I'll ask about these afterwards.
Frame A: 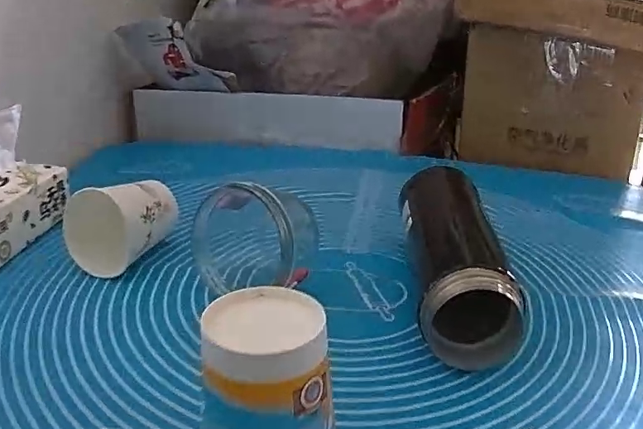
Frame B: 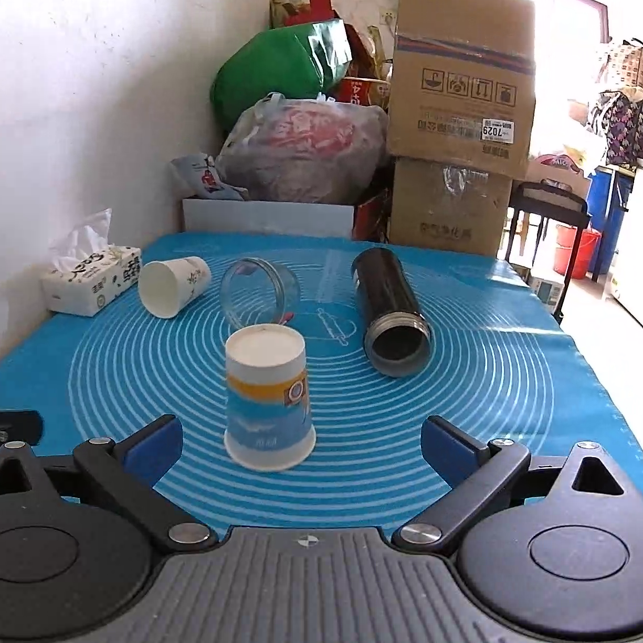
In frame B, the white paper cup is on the left.
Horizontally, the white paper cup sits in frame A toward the left.
